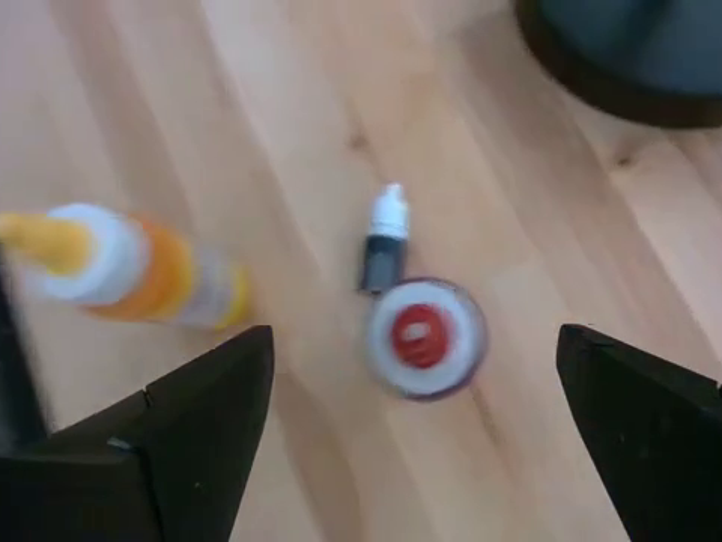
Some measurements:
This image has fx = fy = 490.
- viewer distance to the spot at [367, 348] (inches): 8.4
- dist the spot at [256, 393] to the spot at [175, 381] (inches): 0.7
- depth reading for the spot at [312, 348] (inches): 8.5
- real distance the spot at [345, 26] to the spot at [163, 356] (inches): 7.1
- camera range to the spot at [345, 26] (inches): 9.4
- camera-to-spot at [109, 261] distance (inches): 5.2
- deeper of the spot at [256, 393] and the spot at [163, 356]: spot at [163, 356]
